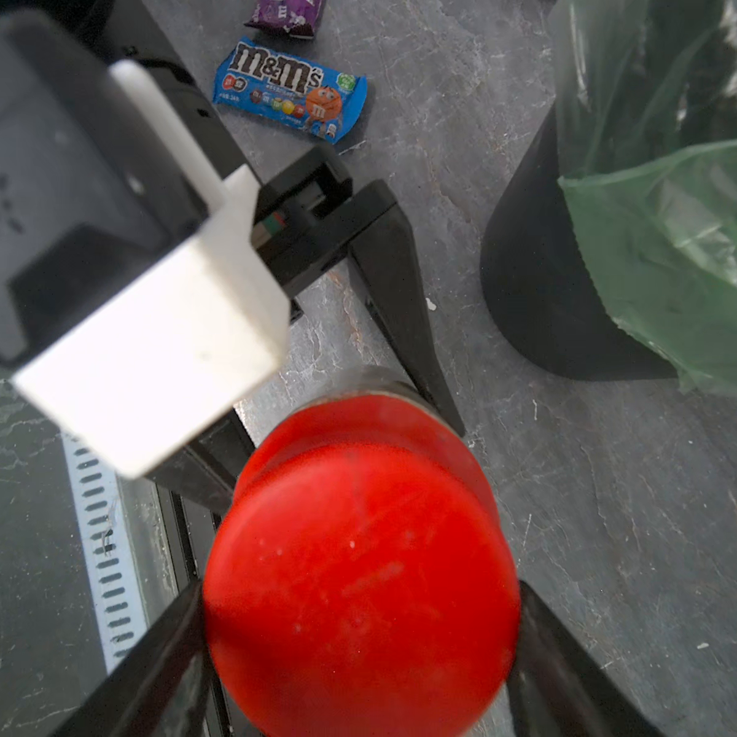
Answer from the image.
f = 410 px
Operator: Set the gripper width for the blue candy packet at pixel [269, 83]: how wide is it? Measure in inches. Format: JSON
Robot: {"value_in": 2.1}
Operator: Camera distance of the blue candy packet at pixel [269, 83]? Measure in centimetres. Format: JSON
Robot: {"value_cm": 35.1}
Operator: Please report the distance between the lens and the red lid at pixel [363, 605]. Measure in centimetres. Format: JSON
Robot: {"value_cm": 7.8}
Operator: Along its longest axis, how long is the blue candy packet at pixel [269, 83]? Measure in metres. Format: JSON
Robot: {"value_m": 0.130}
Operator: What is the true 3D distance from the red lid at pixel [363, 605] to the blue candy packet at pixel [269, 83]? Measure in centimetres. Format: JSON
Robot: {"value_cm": 38.9}
